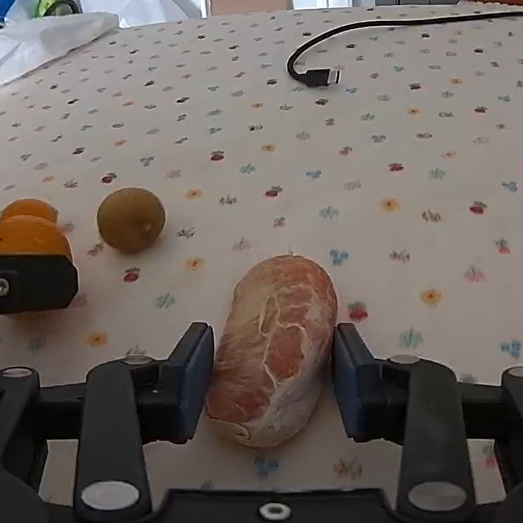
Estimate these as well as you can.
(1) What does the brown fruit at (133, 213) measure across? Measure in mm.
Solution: 28
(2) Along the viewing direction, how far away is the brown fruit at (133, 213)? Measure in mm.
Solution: 220
